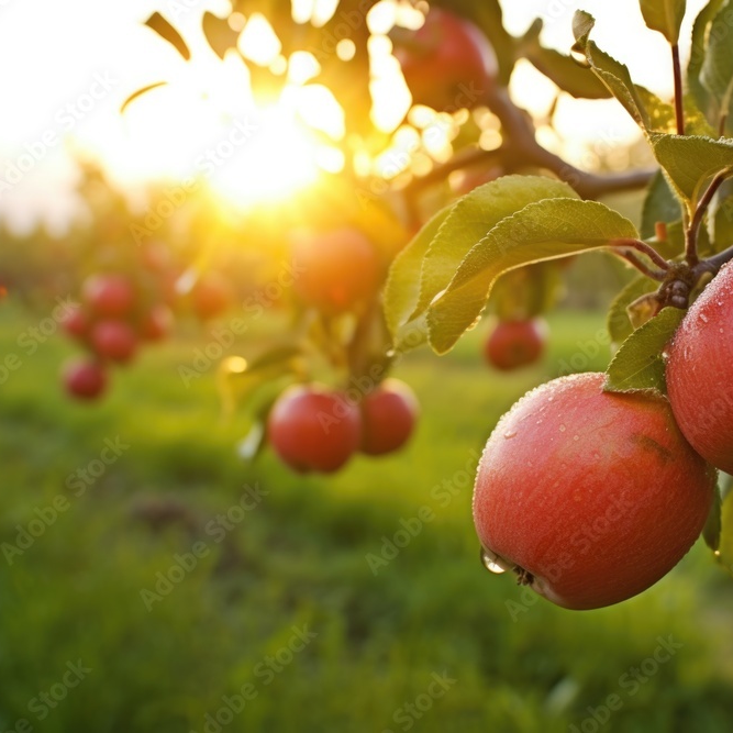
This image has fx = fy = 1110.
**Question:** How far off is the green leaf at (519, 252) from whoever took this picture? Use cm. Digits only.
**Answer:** 36.1

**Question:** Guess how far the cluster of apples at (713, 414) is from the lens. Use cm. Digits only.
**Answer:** 33.1

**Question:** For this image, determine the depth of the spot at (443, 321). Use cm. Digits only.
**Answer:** 37.6

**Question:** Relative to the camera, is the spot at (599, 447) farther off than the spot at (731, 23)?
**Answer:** No

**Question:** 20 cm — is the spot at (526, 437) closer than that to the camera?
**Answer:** No

